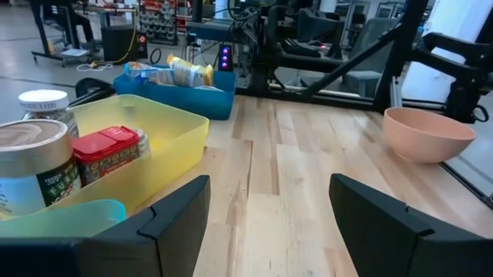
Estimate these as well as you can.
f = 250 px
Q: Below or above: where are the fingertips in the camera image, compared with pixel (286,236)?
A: Above.
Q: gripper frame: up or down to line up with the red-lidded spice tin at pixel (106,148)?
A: Down.
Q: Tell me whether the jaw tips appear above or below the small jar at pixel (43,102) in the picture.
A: Below.
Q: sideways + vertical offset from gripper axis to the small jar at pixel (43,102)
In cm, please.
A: 24.2cm left, then 0.1cm up.
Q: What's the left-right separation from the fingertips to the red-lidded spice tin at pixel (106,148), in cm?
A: 15.4cm left.
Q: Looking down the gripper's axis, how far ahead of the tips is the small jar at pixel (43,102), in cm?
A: 17.9cm.
